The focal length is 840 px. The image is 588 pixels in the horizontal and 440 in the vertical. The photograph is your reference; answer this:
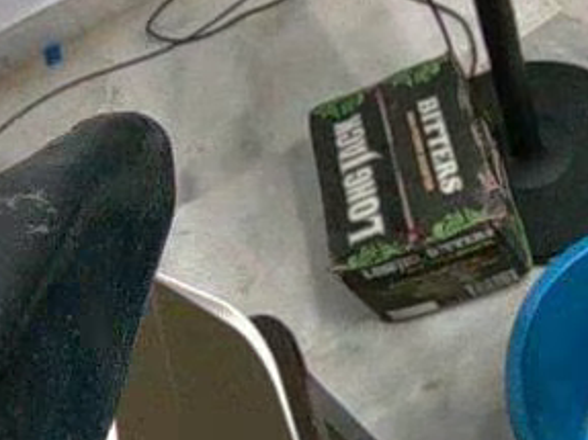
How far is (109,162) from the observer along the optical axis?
8.5 cm

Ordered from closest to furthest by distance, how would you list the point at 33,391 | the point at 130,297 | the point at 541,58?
the point at 33,391 < the point at 130,297 < the point at 541,58

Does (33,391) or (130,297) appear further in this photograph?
(130,297)

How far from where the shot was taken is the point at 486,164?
818mm

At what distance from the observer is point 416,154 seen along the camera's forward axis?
85.6 centimetres

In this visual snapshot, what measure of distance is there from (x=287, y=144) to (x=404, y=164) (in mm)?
284

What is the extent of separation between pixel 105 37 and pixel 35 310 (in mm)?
1349

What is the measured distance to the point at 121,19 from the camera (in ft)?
4.458

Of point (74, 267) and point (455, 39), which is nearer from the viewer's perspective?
point (74, 267)

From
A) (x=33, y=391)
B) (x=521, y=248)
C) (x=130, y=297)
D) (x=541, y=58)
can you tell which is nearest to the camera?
(x=33, y=391)

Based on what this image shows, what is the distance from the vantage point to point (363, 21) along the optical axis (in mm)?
1179

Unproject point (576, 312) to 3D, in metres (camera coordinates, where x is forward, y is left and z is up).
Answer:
(0.702, -0.240, -0.078)

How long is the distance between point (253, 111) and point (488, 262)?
0.450 meters

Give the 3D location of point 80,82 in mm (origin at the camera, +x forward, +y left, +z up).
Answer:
(1313, 327, 214)

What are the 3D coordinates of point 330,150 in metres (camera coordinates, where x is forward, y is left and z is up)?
(0.910, -0.041, 0.076)

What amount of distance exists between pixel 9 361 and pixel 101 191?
2.1cm

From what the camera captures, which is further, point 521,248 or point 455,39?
point 455,39

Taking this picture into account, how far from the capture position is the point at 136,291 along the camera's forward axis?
0.312ft

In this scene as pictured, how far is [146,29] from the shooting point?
132.8cm

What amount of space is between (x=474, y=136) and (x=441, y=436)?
0.306m

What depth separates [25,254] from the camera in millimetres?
69

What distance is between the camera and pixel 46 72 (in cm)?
135.3

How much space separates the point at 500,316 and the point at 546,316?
23.0cm
